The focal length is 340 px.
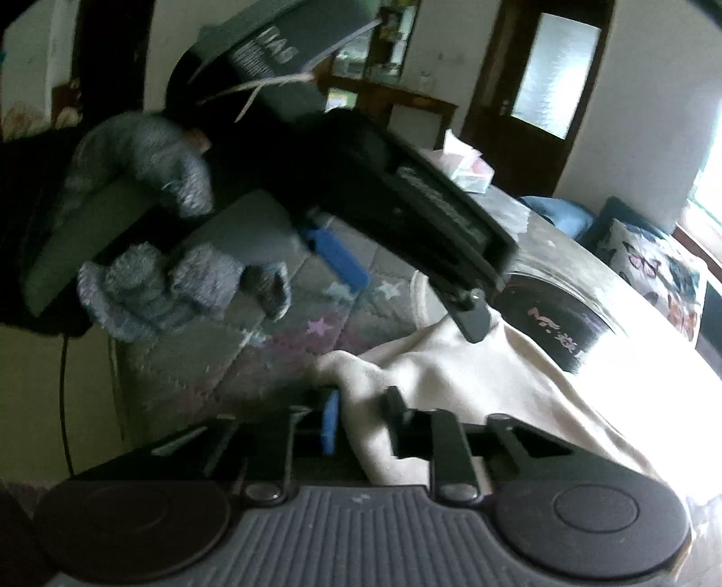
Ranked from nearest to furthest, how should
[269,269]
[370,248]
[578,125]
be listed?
[269,269] < [370,248] < [578,125]

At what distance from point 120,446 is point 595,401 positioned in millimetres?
324

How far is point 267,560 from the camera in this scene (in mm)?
38

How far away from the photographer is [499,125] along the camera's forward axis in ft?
6.781

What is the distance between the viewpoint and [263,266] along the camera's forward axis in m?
0.138

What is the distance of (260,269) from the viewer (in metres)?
0.137

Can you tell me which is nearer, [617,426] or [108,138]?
[108,138]

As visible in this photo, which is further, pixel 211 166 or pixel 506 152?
pixel 506 152

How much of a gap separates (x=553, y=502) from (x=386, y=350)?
0.155 meters

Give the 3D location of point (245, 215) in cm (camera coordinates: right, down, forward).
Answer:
(-4.2, -3.6, 11.5)

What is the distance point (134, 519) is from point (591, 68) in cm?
239.8

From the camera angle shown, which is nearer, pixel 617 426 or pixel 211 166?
pixel 211 166

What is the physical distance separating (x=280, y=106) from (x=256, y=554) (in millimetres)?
123

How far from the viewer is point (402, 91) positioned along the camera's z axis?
2.150 metres

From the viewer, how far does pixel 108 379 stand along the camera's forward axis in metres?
0.147

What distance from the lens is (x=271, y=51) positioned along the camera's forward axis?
0.280 feet

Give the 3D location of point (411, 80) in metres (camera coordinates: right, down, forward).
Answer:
(0.427, -1.938, 2.290)

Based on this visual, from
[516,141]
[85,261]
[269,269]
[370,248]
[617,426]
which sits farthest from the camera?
[516,141]

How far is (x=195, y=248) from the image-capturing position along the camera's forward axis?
0.104 meters

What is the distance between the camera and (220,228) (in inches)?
4.34

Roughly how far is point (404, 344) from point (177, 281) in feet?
0.459

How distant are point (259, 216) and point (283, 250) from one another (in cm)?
2.3

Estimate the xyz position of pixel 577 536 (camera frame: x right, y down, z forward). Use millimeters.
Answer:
(35, 36, 37)
